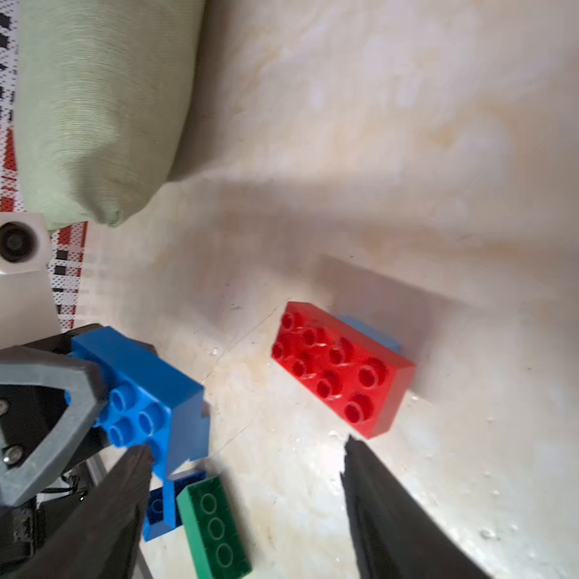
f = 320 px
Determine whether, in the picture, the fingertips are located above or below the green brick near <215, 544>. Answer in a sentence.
The fingertips appear above the green brick near <215, 544> in the picture.
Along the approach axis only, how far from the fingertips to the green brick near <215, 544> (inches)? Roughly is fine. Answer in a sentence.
The remaining forward travel before the fingers are even with the green brick near <215, 544> is 3 in.
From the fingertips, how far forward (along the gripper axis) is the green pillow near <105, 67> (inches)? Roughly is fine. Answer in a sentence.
Moving straight along its axis, the tool tip reaches the level of the green pillow near <105, 67> after 8 in.
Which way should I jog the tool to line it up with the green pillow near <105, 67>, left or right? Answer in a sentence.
In the photo, the green pillow near <105, 67> is found to the left of the gripper.
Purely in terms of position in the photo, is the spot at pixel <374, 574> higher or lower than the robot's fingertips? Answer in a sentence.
The spot at pixel <374, 574> is lower in the photo.
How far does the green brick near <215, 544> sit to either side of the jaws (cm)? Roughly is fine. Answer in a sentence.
The left/right gap between the gripper fingers and the green brick near <215, 544> measures 2 cm to the left.
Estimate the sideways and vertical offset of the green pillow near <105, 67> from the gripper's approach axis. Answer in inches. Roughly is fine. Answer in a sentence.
To line the gripper up with the green pillow near <105, 67> in its own frame, it should move 4 in to the left and 5 in up.
